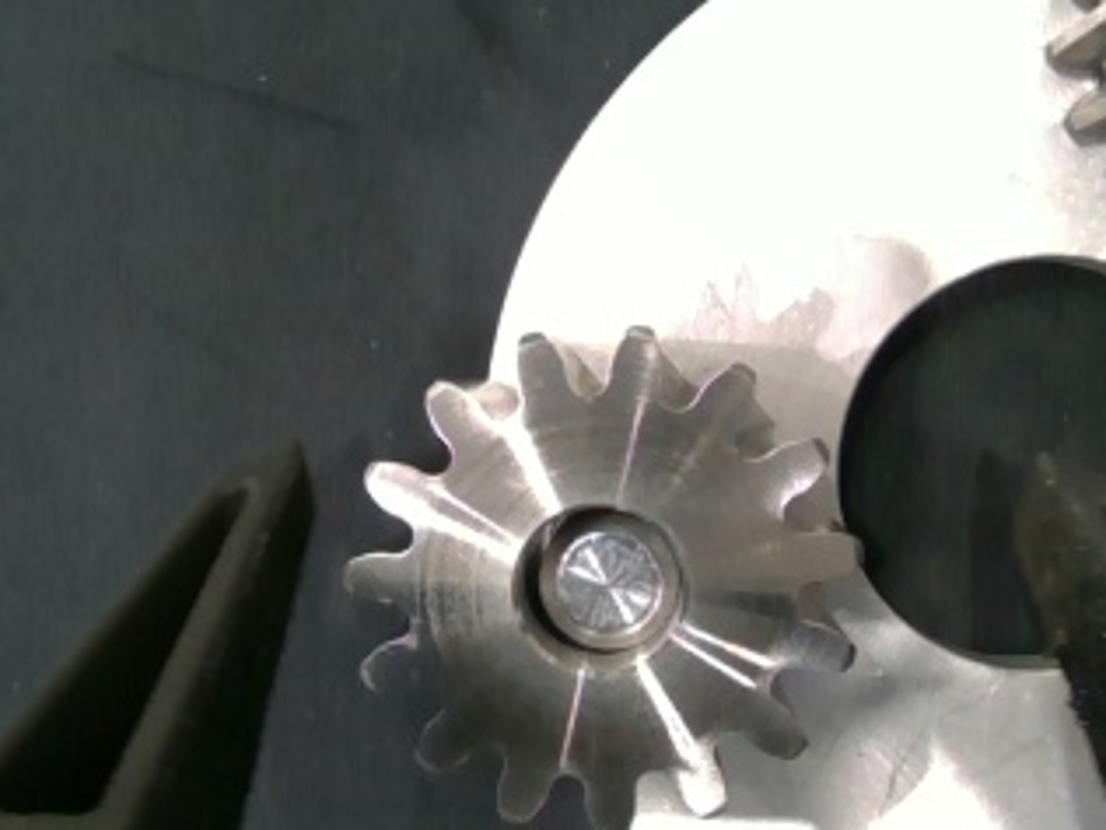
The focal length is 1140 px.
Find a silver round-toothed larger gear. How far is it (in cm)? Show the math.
Location: (596, 583)
Endpoints: (366, 598), (855, 566)
Span in pixels = √((855 − 366)² + (598 − 566)²) = 490 px
Physical span ≈ 4.8 cm
Depth = focal length × physical span ÷ span in pixels = 1140 × 4.8 ÷ 490 = 11.2 cm
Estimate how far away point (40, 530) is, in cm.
15.2
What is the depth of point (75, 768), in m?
0.086
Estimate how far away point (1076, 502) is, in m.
0.115
